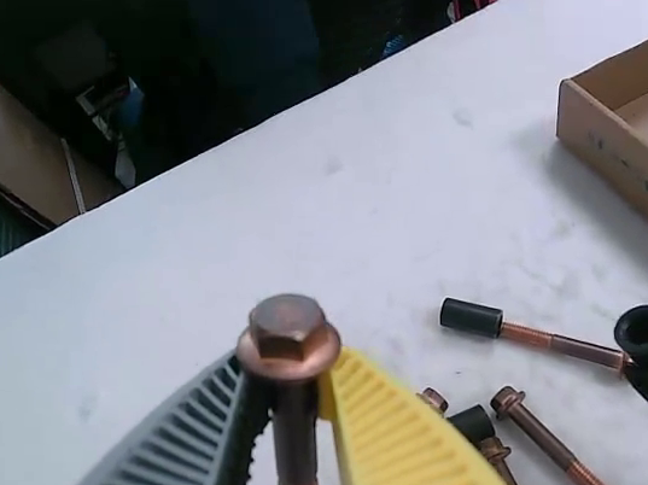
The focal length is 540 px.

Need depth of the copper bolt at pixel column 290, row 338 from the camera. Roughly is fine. 107mm
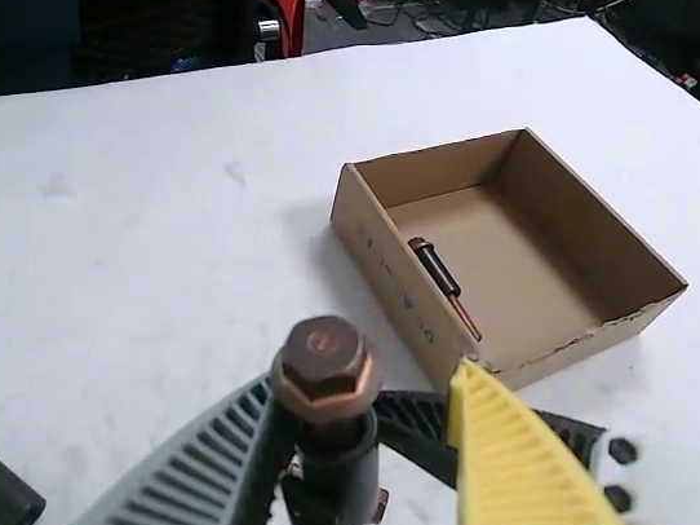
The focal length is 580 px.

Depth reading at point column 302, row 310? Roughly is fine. 334mm
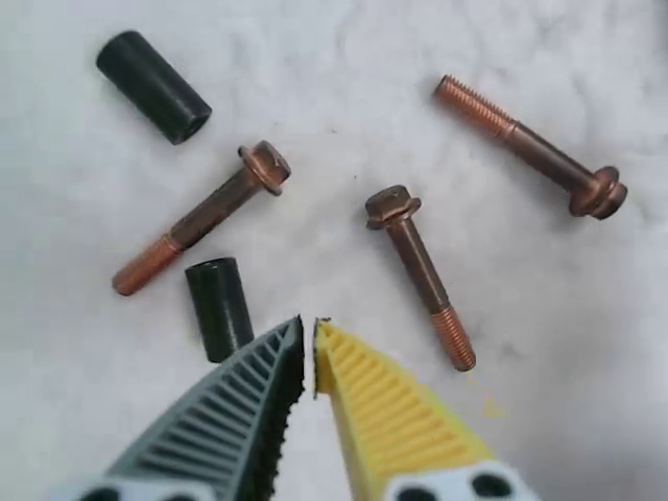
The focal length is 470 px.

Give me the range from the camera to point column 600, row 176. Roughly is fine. 167mm
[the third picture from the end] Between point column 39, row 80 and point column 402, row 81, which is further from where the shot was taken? Point column 39, row 80
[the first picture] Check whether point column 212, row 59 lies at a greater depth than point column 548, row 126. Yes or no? Yes
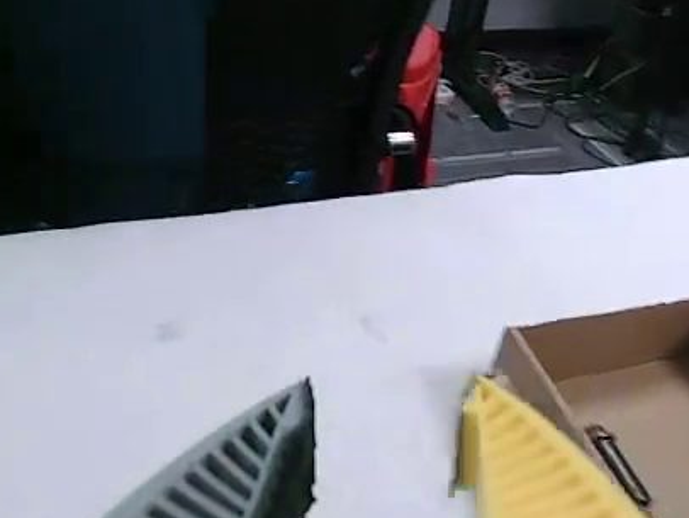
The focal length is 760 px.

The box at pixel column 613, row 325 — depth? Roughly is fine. 408mm
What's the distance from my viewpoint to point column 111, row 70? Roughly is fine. 475mm
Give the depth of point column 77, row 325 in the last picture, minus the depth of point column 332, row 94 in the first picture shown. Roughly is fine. -119mm
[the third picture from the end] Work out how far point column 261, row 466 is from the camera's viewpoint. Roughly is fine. 98mm
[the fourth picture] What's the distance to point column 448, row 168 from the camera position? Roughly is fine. 1921mm
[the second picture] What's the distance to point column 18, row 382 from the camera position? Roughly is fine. 278mm
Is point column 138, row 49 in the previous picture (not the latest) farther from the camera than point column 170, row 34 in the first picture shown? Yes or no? No
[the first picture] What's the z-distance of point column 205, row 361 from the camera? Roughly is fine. 379mm
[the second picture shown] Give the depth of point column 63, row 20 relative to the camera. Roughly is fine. 427mm
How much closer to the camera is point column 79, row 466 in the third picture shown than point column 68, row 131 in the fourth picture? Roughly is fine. 301mm
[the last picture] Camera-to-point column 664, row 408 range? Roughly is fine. 418mm
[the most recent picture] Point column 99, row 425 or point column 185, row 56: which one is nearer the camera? Point column 99, row 425
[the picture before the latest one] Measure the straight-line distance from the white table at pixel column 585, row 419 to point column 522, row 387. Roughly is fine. 29mm
